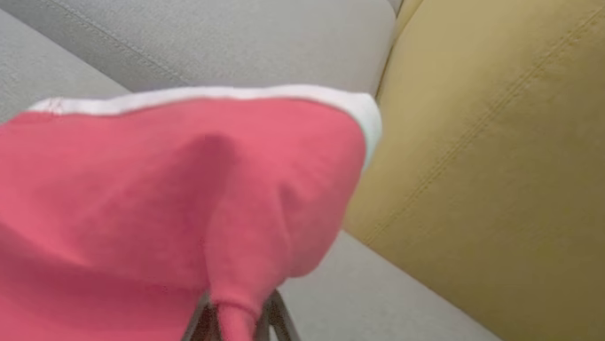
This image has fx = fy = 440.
Give the depth of the yellow backrest seen at column 569, row 132 relative to the camera. In centimeters, please. Leave out the unit.
=> 37.8
Give the depth of the point at column 115, row 281 relative to the camera. In centimeters, please. Leave out the unit.
=> 9.8
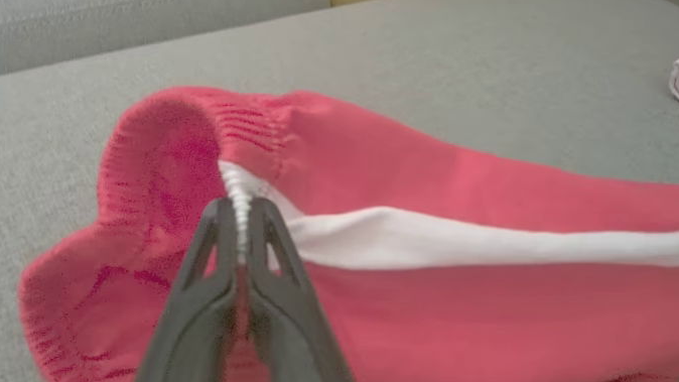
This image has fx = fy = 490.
Give the depth of the point at column 83, row 88 relative to the camera. In centimeters, please. Leave out the unit.
=> 26.8
Give the depth of the point at column 351, row 86 relative to the camera. In centimeters, please. Leave out the unit.
=> 31.1
